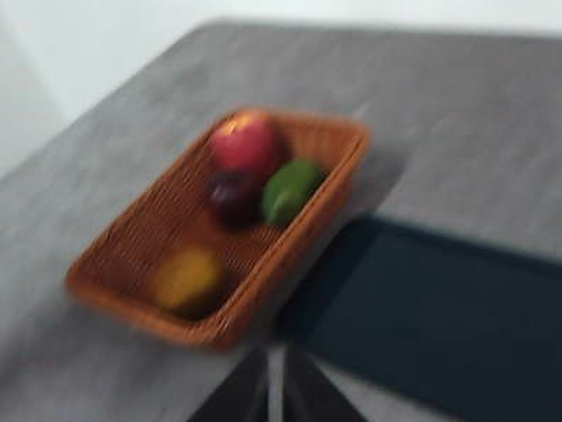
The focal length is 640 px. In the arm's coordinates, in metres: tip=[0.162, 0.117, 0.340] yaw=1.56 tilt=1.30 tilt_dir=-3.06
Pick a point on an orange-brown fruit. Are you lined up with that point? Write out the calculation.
Orange-brown fruit: pixel (188, 279)
Going straight down, the gripper lands: below the image
Error right in the image ≈ -0.154 m
Error up in the image ≈ 0.320 m
Image right, in the arm's axes = (cos(yaw), sin(yaw)) = (cos(1.56), sin(1.56)) = (0.011, 1.000)
Image up, in the arm's axes = (-sin(yaw), cos(yaw)) = (-1.000, 0.011)
Move = error right · image right + error up · image up = -0.154 · (0.011, 1.000) + 0.320 · (-1.000, 0.011) = (-0.322, -0.150) m
New position = tip + move = (0.162, 0.117) + (-0.322, -0.150) = (-0.160, -0.033) m
Distance to move = √((-0.322)² + (-0.150)²) = 0.355 m
Lined up (within 0.02 m)? 0.355 ≥ 0.02, so no
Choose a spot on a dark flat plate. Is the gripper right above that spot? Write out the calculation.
Dark flat plate: pixel (474, 334)
Going straight down, the gripper lands: below the image
Error right in the image ≈ 0.064 m
Error up in the image ≈ 0.253 m
Image right, in the arm's axes = (cos(yaw), sin(yaw)) = (cos(1.56), sin(1.56)) = (0.011, 1.000)
Image up, in the arm's axes = (-sin(yaw), cos(yaw)) = (-1.000, 0.011)
Move = error right · image right + error up · image up = 0.064 · (0.011, 1.000) + 0.253 · (-1.000, 0.011) = (-0.252, 0.067) m
New position = tip + move = (0.162, 0.117) + (-0.252, 0.067) = (-0.090, 0.184) m
Distance to move = √((-0.252)² + 0.067²) = 0.261 m
Lined up (within 0.02 m)? 0.261 ≥ 0.02, so no
